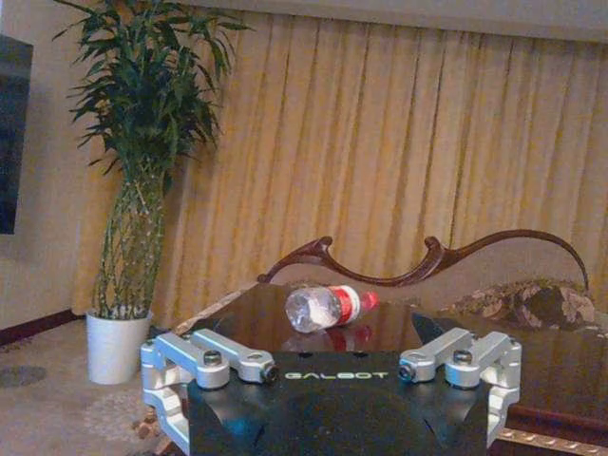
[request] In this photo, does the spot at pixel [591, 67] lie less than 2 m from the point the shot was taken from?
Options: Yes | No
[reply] No
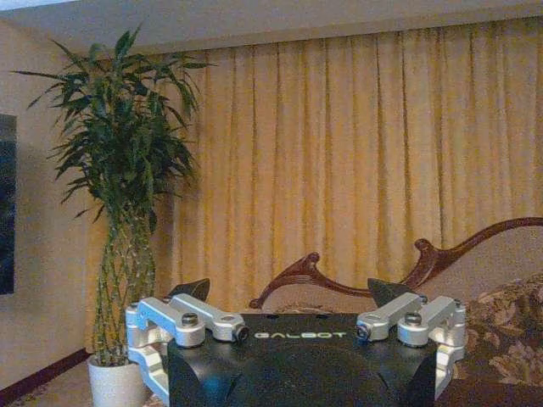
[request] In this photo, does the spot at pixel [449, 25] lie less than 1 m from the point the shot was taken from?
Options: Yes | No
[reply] No
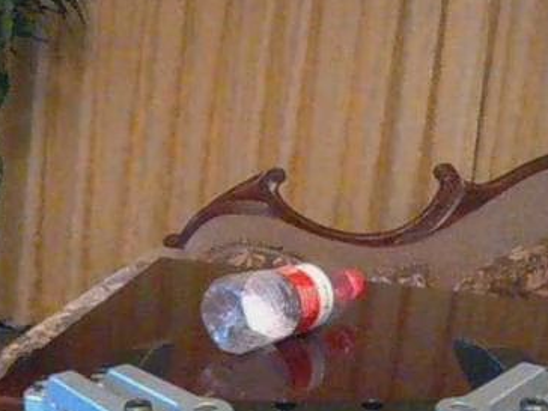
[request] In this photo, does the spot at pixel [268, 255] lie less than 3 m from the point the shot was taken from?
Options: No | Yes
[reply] Yes
